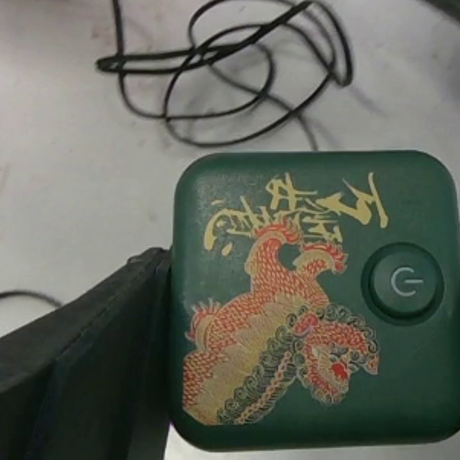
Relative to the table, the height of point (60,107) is 0.0 inches.
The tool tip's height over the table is 3.9 inches.
